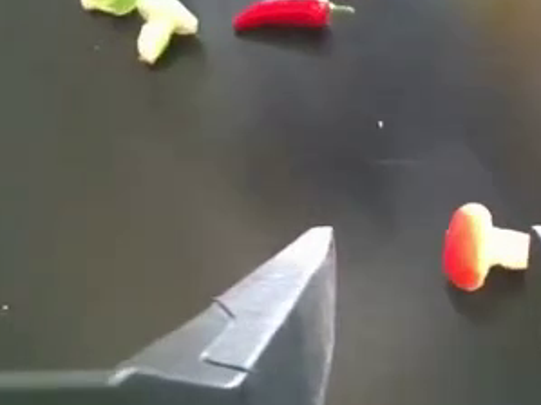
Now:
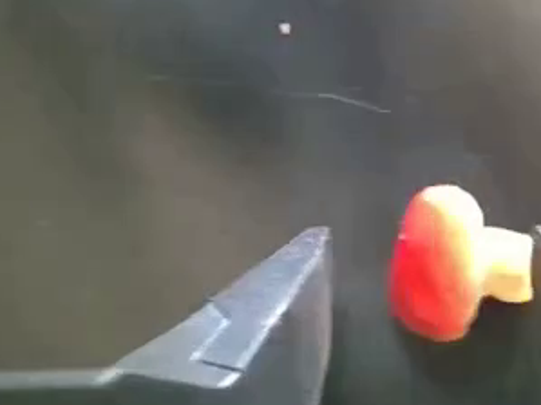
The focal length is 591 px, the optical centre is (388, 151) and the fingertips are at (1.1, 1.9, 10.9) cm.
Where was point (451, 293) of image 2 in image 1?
[473, 256]
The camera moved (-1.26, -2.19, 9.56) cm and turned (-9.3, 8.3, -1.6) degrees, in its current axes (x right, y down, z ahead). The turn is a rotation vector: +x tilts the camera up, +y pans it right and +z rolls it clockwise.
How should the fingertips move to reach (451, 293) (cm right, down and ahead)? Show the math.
In image 1: (473, 256)
Lens distortion: small
With the camera's turn undone = (473, 256) rotated by (9.3, -8.3, 1.6) degrees = (384, 159)
Shift in y = 159 - 293 = -134 px
Pixels from centre = 159 - 151 = 8 px
Depth = (focal length * move down - pixels from centre * move ahead) / shift = (591 * (-2.19) - 8 * 9.56) / (-134) = (-1294.29 - 76.48) / (-134) = -1370.77 / (-134) = 10.2 cm
Right of the camera = (x - centre x) * depth / focal length = (451 - 388) * 10.2 / 591 = 1.1 cm
Down from the camera = (y - centre y) * depth / focal length = (293 - 151) * 10.2 / 591 = 2.5 cm
Offset = (right, down, depth) - fingertips = (1.1, 2.5, 10.2) - (1.1, 1.9, 10.9) = (0.0, 0.6, -0.7) cm
Would the fingertips close on that exact spot? yes
